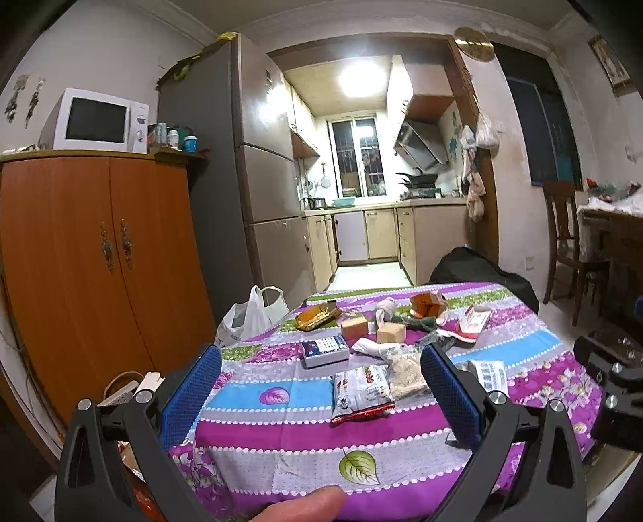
the striped tablecloth at (281,425) depth estimate: 0.255 m
the spot at (441,248) to the spot at (178,276) depth separation: 0.859 m
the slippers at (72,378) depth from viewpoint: not in view
